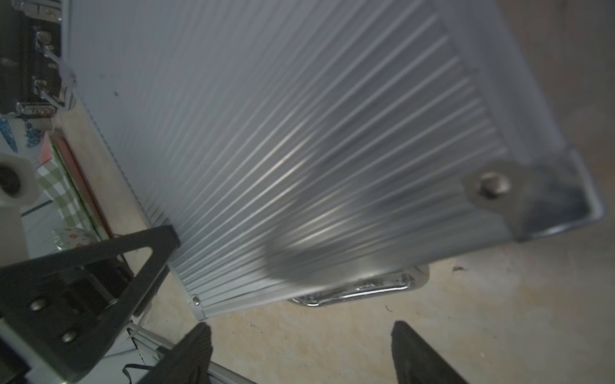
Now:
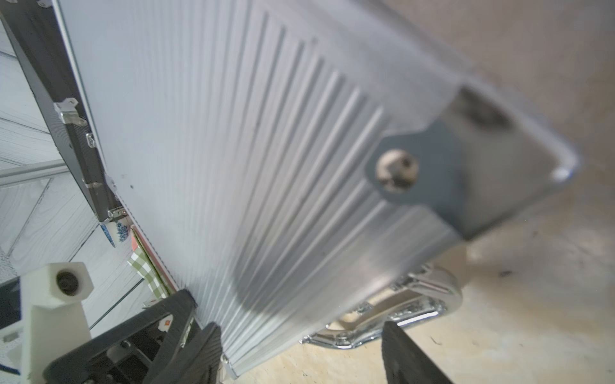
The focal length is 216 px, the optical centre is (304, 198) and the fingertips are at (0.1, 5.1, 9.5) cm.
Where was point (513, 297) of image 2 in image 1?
[457, 285]
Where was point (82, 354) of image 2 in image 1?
[31, 270]
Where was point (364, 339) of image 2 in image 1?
[327, 300]
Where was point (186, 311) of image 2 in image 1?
[168, 249]
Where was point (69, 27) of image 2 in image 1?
out of view
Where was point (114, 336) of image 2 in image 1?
[70, 259]
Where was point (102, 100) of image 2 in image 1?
out of view
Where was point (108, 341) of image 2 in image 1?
[63, 264]
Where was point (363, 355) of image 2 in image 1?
[321, 313]
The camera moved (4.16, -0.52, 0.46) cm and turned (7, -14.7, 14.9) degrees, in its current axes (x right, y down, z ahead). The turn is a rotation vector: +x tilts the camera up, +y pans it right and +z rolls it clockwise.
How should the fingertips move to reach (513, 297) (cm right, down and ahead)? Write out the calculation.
In image 1: (457, 285)
Lens distortion: small
Corrected for the turn = (457, 285) rotated by (-7, 14.7, -14.9) degrees = (606, 281)
Disparity in x = 606 − 513 = 93 px
Pixels from centre = 606 − 304 = 302 px
Depth = (focal length × move right − pixels from centre × move ahead) ÷ disparity = (216 × 4.16 − 302 × 0.46) ÷ 93 = (898.56 − 138.92) ÷ 93 = 759.64 ÷ 93 = 8.2 cm
Right of the camera ≈ 8.0 cm
Down from the camera ≈ 3.5 cm
Offset = (right, down, depth) − fingertips = (8.0, 3.5, 8.2) − (0.1, 5.1, 9.5) = (7.9, -1.6, -1.3) cm
Between the fingers? no
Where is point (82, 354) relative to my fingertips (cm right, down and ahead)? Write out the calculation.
In image 1: (31, 270)
Lens distortion: small
Corrected for the turn = (31, 270) rotated by (-7, 14.7, -14.9) degrees = (154, 332)
Disparity in x = 154 − 82 = 72 px
Pixels from centre = 154 − 304 = -150 px
Depth = (focal length × move right − pixels from centre × move ahead) ÷ disparity = (216 × 4.16 − (-150) × 0.46) ÷ 72 = (898.56 − (-69)) ÷ 72 = 967.56 ÷ 72 = 13.4 cm
Right of the camera ≈ -13.8 cm
Down from the camera ≈ 9.0 cm
Offset = (right, down, depth) − fingertips = (-13.8, 9.0, 13.4) − (0.1, 5.1, 9.5) = (-13.9, 3.9, 3.9) cm
Between the fingers? no
